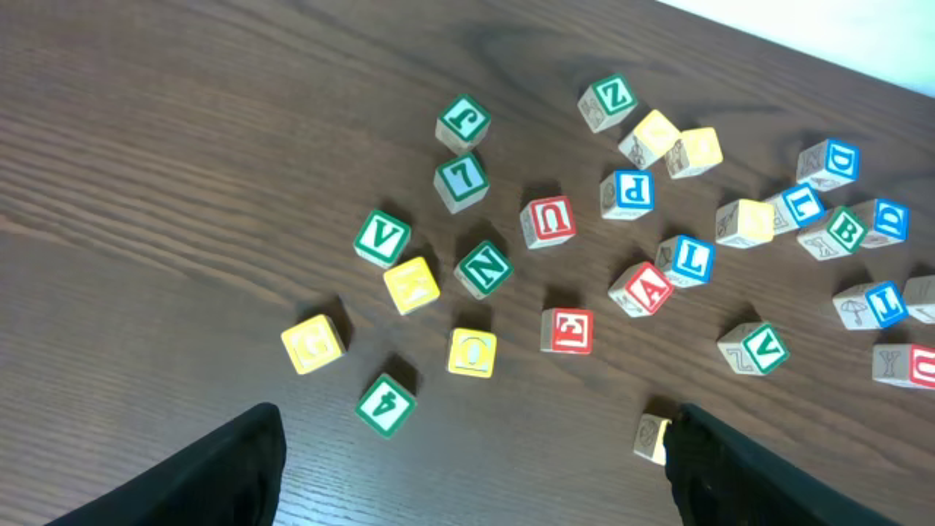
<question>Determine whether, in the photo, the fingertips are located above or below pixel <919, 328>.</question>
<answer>The fingertips appear below pixel <919, 328> in the photo.</answer>
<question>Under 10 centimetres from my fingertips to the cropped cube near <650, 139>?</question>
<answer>No.</answer>
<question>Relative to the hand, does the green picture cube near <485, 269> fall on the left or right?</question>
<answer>Relative to the end effector, the green picture cube near <485, 269> falls on the right.</answer>
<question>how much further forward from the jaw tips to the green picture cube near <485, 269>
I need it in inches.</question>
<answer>In the gripper's forward direction, the gap from the tips to the green picture cube near <485, 269> measures 8.9 inches.</answer>
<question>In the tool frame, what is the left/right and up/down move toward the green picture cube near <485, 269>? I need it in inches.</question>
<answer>The sideways and vertical offset from the gripper's axis to the green picture cube near <485, 269> is 0.4 inches to the right and 3.0 inches down.</answer>
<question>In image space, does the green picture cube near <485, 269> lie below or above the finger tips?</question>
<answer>In the photo, the green picture cube near <485, 269> is above the finger tips.</answer>
